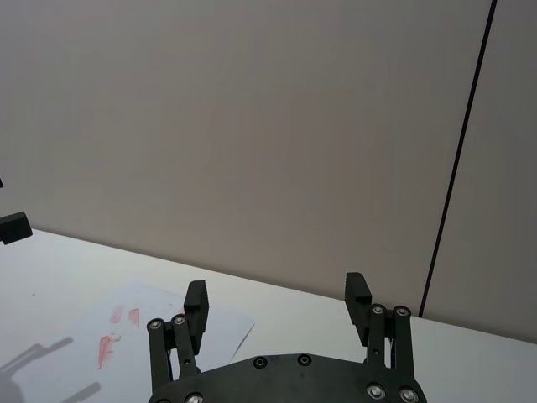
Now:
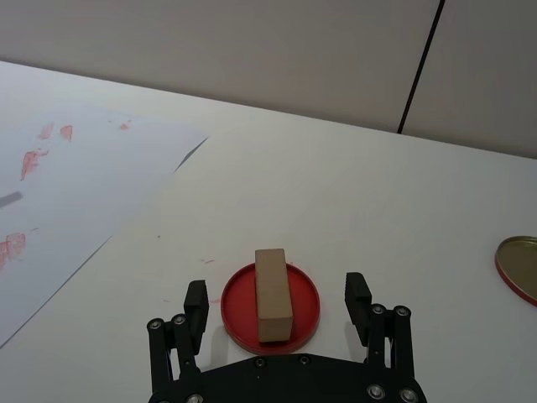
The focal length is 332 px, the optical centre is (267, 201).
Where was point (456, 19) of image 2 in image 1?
[456, 237]
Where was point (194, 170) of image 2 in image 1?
hidden
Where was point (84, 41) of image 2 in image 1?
[151, 230]
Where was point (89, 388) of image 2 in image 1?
out of view
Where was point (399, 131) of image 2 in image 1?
[420, 314]
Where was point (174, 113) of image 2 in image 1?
[224, 296]
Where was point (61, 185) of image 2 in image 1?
[134, 375]
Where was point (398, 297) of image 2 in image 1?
out of view
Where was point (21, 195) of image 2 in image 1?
[100, 386]
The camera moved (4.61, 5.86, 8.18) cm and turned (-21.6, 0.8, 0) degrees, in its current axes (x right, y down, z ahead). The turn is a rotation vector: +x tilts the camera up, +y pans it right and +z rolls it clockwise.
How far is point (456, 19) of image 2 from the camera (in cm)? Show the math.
Match in image 1: (456, 237)
Lens distortion: small
With the camera's turn undone = (456, 237) rotated by (21.6, -0.8, 0) degrees = (456, 110)
Shift in y = 110 - 19 = 91 px
Pixels from centre = 110 - 201 = -91 px
Depth = (focal length × move down - pixels from centre × move ahead) / shift = (332 × 5.86 - (-91) × 8.18) / 91 = (1945.52 - (-744.38)) / 91 = 2689.9 / 91 = 29.6 cm
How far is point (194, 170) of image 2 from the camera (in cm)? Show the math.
Match in image 1: hidden, so can't triangulate
Depth by eye ≈ 32.6 cm
